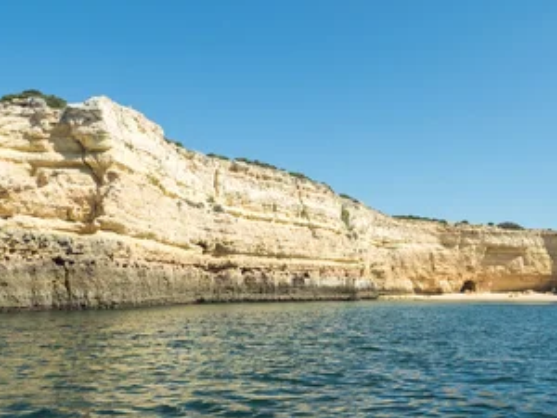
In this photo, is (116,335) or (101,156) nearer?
(116,335)

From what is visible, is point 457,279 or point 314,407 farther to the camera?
point 457,279

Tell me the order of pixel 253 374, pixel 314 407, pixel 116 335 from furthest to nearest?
pixel 116 335 → pixel 253 374 → pixel 314 407

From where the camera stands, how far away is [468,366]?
12620mm

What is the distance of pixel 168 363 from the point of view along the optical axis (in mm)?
13268

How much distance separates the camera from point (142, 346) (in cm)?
1598

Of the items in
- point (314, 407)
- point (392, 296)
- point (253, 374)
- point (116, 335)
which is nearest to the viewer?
point (314, 407)

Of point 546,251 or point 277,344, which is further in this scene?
point 546,251

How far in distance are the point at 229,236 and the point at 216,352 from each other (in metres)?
28.4

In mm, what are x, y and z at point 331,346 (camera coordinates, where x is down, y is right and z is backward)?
(3923, 1550, -16551)

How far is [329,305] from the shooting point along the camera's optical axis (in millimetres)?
40928

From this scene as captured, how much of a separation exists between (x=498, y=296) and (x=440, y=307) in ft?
65.8

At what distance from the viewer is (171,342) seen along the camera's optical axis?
1677cm

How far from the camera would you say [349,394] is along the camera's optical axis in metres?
9.86

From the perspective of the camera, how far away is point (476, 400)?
9164 mm

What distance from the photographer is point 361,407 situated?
29.2 ft

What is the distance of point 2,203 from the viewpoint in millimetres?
32248

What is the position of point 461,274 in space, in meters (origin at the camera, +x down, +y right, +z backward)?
(7.97, 22.19, -67.72)

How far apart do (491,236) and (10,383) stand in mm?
64066

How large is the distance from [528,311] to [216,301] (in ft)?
67.5

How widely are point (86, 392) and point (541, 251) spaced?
67416mm

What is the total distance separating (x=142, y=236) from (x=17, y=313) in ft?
29.9

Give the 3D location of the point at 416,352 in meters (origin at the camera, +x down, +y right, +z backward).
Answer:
(3.88, 3.74, -15.29)
